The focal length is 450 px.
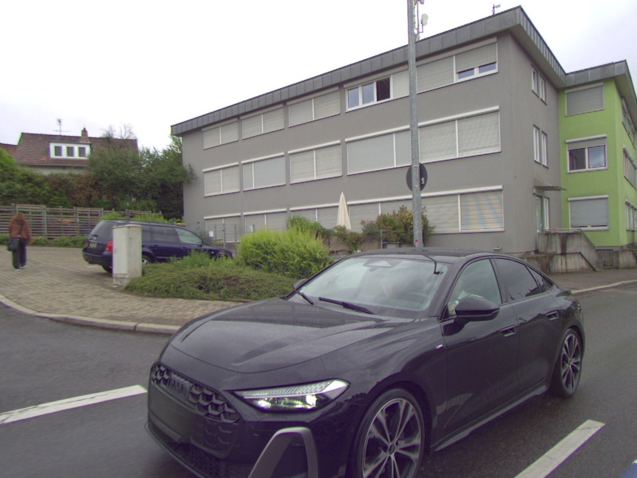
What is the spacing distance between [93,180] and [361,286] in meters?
29.7

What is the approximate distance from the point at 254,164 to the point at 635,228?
25.8m

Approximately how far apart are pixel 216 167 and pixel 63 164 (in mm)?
16374

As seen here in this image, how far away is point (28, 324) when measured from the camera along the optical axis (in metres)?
6.68

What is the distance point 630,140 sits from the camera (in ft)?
102

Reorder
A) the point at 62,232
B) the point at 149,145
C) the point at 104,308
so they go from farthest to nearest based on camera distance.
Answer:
1. the point at 149,145
2. the point at 62,232
3. the point at 104,308

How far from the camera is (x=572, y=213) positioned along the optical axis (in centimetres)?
2671

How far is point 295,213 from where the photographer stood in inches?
1029

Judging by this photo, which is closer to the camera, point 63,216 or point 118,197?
point 63,216

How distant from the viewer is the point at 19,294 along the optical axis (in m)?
8.83

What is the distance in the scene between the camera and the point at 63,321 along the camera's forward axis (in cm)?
701

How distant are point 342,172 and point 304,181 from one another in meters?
2.71

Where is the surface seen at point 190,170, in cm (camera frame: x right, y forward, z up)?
(-924, 3183, 479)

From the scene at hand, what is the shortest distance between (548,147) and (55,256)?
23.8 m

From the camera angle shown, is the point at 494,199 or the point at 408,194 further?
the point at 408,194

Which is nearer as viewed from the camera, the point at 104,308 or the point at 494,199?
the point at 104,308

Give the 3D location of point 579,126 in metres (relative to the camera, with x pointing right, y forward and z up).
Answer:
(14.62, 26.43, 6.09)

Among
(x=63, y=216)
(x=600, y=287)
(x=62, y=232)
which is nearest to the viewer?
(x=600, y=287)

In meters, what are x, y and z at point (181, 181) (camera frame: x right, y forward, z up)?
(-10.36, 33.23, 4.19)

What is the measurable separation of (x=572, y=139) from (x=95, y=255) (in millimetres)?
25993

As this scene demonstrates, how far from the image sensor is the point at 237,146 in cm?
2901

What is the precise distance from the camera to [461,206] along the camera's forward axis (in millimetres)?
20354

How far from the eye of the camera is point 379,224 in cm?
1856
